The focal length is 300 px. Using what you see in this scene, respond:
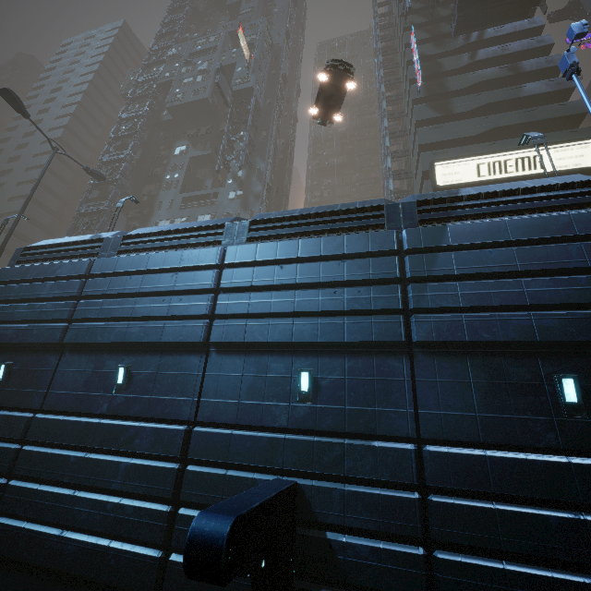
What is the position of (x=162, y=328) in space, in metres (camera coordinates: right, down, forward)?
(-4.46, 1.10, 9.88)

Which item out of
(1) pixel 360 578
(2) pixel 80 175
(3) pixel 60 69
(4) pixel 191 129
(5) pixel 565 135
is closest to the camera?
(1) pixel 360 578

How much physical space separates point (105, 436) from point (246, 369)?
4.64m

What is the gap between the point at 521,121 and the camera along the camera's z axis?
2345cm

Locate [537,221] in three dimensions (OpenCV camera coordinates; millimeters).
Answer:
(6639, -2036, 8094)

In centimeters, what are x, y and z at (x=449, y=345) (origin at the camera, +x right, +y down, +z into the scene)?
(392, 128, 754)

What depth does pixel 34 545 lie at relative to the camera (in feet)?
26.3

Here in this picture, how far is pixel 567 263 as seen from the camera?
7.47 m

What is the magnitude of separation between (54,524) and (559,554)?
39.3 ft

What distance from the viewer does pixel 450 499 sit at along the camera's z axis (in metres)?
6.23

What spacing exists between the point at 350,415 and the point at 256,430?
2659mm

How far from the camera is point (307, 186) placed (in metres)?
67.5

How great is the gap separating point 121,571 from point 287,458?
4.89 metres

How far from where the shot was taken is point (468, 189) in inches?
395

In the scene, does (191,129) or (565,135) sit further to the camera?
(191,129)

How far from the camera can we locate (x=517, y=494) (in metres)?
5.96

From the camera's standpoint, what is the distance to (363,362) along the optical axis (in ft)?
26.2

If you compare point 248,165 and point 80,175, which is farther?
point 80,175

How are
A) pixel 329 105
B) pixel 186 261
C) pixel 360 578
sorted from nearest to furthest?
pixel 360 578 < pixel 186 261 < pixel 329 105

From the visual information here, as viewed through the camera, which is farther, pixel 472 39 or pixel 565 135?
pixel 472 39

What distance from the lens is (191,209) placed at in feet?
109

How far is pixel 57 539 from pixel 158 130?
45584 millimetres

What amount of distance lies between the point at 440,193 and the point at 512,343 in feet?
18.5
